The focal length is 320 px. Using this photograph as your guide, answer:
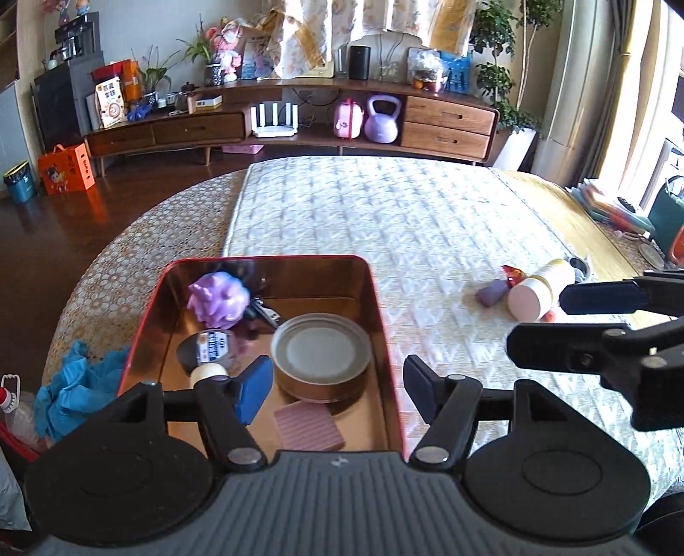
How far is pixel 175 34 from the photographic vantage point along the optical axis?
52.31 inches

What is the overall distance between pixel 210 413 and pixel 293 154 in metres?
1.90

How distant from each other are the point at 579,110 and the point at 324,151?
155.1 centimetres

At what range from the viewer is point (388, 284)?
0.34 m

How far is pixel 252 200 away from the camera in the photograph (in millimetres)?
458

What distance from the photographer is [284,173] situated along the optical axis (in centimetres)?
50.8

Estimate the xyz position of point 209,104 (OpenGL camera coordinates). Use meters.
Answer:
(-0.712, 0.994, -1.459)

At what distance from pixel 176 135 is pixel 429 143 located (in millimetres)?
1417

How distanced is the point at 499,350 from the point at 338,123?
61.35 inches

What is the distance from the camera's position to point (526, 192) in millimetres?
570

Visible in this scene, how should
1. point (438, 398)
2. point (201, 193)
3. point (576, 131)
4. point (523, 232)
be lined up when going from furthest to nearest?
1. point (576, 131)
2. point (201, 193)
3. point (523, 232)
4. point (438, 398)

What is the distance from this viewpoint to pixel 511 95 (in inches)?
56.33

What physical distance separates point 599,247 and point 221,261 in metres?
0.62

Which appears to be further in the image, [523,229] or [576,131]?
[576,131]

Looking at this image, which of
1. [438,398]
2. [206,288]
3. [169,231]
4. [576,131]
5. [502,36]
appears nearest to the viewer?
[438,398]

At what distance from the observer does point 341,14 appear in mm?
1249

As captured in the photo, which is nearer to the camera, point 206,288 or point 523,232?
point 206,288

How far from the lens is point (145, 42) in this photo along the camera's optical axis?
52.56 inches

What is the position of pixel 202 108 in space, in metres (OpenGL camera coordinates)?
(-0.751, 0.975, -1.465)

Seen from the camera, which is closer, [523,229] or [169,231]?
[169,231]

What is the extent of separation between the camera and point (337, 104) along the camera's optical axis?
1.54 meters

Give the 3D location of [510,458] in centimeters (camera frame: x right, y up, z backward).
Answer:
(3.7, -3.7, -5.4)

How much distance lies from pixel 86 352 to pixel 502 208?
2.098 feet
